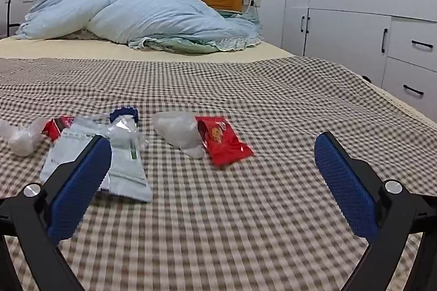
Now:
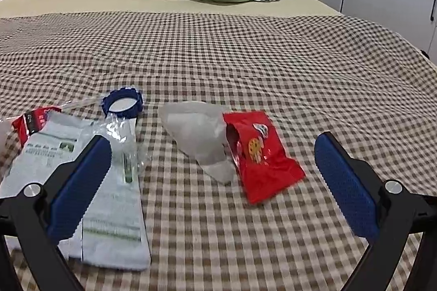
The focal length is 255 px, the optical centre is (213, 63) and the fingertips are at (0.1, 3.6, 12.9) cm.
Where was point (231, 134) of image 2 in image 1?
[201, 128]
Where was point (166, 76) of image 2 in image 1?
[153, 102]
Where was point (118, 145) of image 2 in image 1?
[126, 133]
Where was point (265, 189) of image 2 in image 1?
[224, 158]
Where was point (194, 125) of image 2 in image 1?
[176, 122]
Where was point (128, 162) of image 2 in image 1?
[133, 146]
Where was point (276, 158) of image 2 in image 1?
[232, 142]
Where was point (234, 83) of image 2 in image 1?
[203, 105]
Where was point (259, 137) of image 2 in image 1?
[219, 128]
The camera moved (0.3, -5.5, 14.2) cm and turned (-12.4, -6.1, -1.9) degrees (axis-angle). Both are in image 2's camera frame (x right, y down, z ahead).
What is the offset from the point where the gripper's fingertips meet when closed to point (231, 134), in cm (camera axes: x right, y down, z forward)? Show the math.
Same point in image 1: (201, 128)
Lens distortion: small
Without the rotation = (201, 128) rotated by (12.4, 6.1, 1.9) degrees = (227, 71)
Disparity in y = 71 - 134 = -63 px
Pixels from centre = 71 - 63 = 8 px
Depth = (focal length * move down - pixels from centre * move ahead) / disparity = (255 * (-5.5) - 8 * 14.2) / (-63) = (-1402.5 - 113.6) / (-63) = -1516.1 / (-63) = 24.1 cm
Right of the camera ~ 1.8 cm
Down from the camera ~ 6.9 cm
From the fingertips = (right, down, depth) - fingertips = (1.8, 6.9, 24.1) - (0.1, 3.6, 12.9) = (1.7, 3.3, 11.2) cm
If I closed now, would that point be between the fingertips? no
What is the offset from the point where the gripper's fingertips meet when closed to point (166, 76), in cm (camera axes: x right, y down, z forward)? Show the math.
Same point in image 1: (153, 102)
Lens distortion: small
Without the rotation = (153, 102) rotated by (12.4, 6.1, 1.9) degrees = (181, 45)
Disparity in y = 45 - 76 = -31 px
Pixels from centre = 45 - 63 = -18 px
Depth = (focal length * move down - pixels from centre * move ahead) / disparity = (255 * (-5.5) - (-18) * 14.2) / (-31) = (-1402.5 - (-255.6)) / (-31) = -1146.9 / (-31) = 37.0 cm
Right of the camera = (x - centre x) * depth / focal length = (166 - 213) * 37.0 / 255 = -6.8 cm
Down from the camera = (y - centre y) * depth / focal length = (76 - 63) * 37.0 / 255 = 1.9 cm
From the fingertips = (right, down, depth) - fingertips = (-6.8, 1.9, 37.0) - (0.1, 3.6, 12.9) = (-6.9, -1.7, 24.1) cm
If I closed now, would that point be between the fingertips? no
